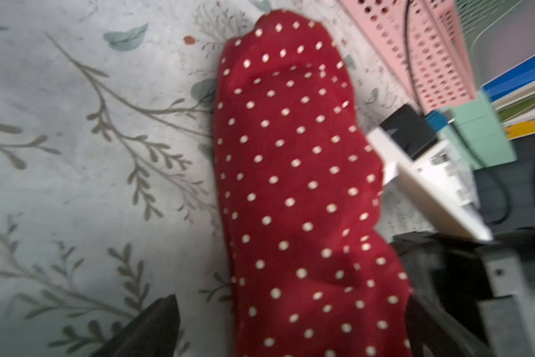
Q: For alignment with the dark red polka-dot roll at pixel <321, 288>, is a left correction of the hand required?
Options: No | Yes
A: No
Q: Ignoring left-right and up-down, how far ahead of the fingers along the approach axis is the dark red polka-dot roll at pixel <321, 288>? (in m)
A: 0.007 m.
